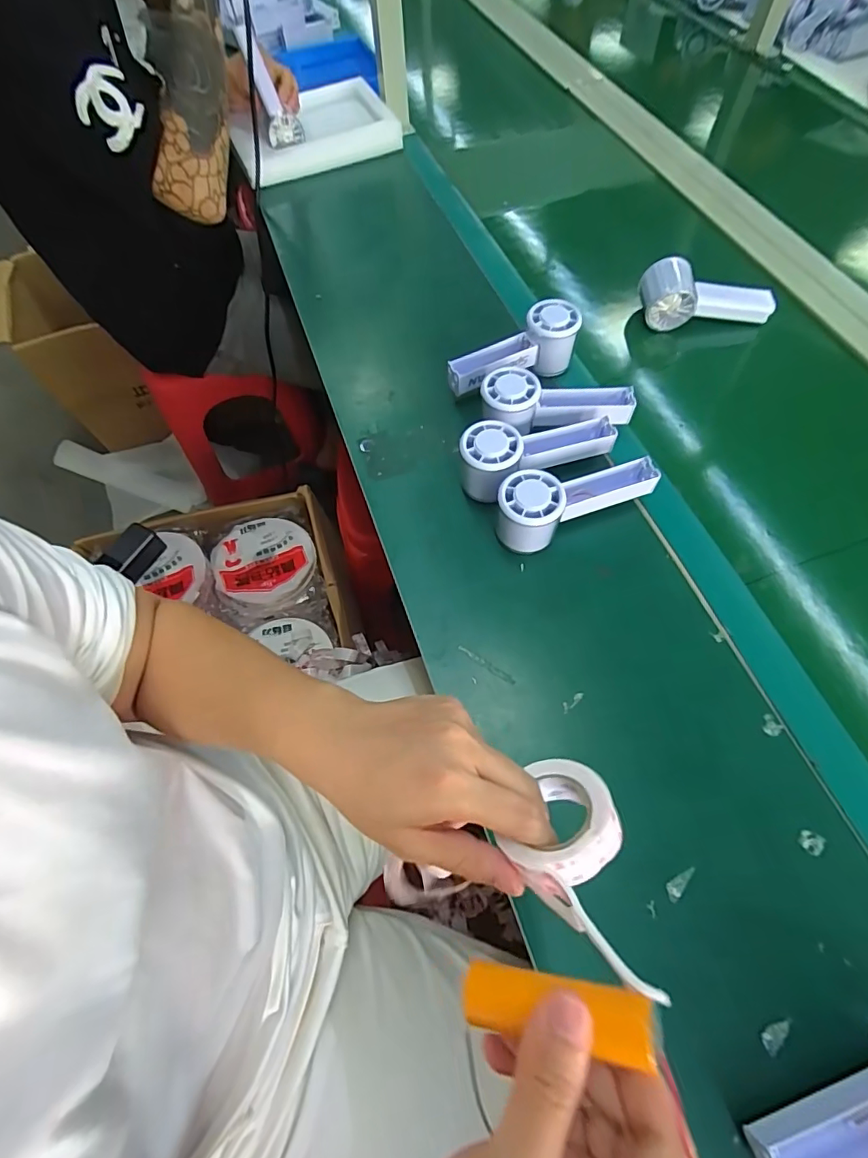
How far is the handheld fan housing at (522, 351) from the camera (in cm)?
55.6
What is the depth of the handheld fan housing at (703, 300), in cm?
60.2
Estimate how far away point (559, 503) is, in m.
0.44
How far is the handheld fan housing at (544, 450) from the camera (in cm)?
48.9
